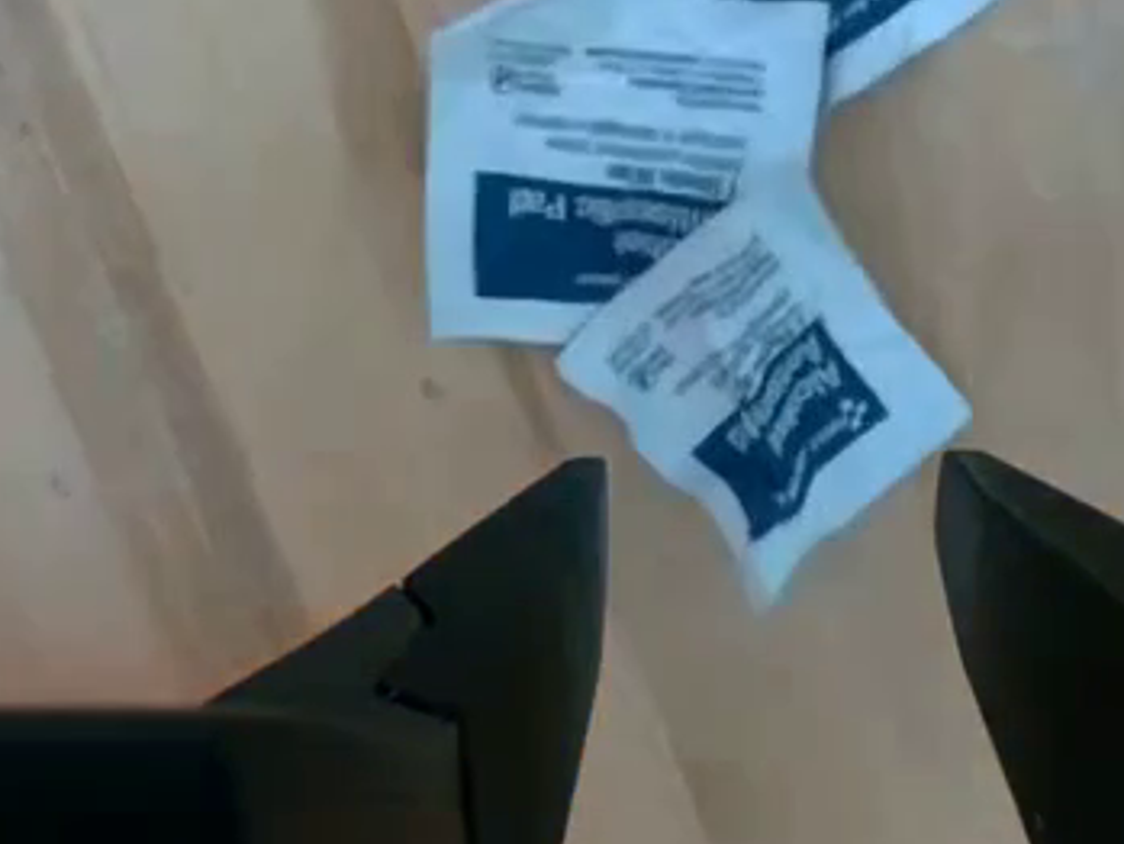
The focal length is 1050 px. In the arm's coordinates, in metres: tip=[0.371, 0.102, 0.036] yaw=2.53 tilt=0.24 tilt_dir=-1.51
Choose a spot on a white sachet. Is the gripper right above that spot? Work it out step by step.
White sachet: at (781, 401)
Spot straight below the gripper: (783, 408)
Error right in the image: about -0.001 m
Error up in the image: about 0.001 m
Image right, in the arm's axes = (cos(yaw), sin(yaw)) = (cos(2.53), sin(2.53)) = (-0.819, 0.574)
Image up, in the arm's axes = (-sin(yaw), cos(yaw)) = (-0.574, -0.819)
Move = error right * image right + error up * image up = -0.001 * (-0.819, 0.574) + 0.001 * (-0.574, -0.819) = (0.000, -0.001) m
Goal = tip + move = (0.371, 0.102) + (0.000, -0.001) = (0.371, 0.101) m
Distance to move = sqrt(0.000^2 + (-0.001)^2) = 0.001 m
Lined up (within 0.02 m)? 0.001 < 0.02, so yes
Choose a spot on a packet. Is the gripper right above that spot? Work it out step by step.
Packet: at (623, 98)
Spot straight below the gripper: (783, 408)
Error right in the image: about -0.021 m
Error up in the image: about 0.041 m
Image right, in the arm's axes = (cos(yaw), sin(yaw)) = (cos(2.53), sin(2.53)) = (-0.819, 0.574)
Image up, in the arm's axes = (-sin(yaw), cos(yaw)) = (-0.574, -0.819)
Move = error right * image right + error up * image up = -0.021 * (-0.819, 0.574) + 0.041 * (-0.574, -0.819) = (-0.006, -0.046) m
Goal = tip + move = (0.371, 0.102) + (-0.006, -0.046) = (0.365, 0.056) m
Distance to move = sqrt((-0.006)^2 + (-0.046)^2) = 0.046 m
Lined up (within 0.02 m)? 0.046 >= 0.02, so no
